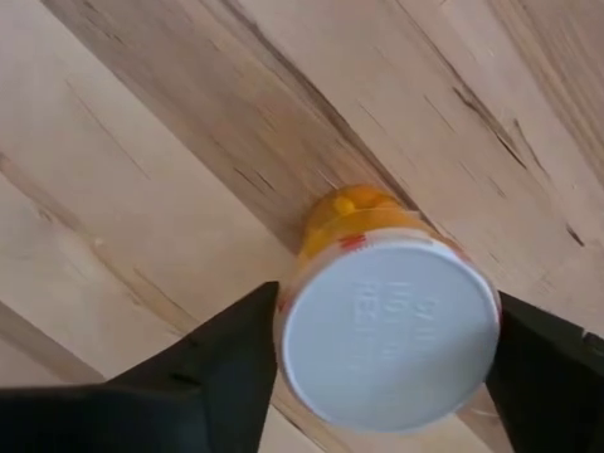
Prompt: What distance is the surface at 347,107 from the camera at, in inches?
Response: 5.2 inches.

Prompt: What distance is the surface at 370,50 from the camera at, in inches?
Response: 5.0 inches.

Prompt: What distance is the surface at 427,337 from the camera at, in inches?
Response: 3.2 inches.

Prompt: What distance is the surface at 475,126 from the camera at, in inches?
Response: 5.2 inches.

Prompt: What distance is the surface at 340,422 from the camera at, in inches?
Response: 3.4 inches.

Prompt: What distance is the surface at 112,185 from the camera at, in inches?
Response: 5.6 inches.

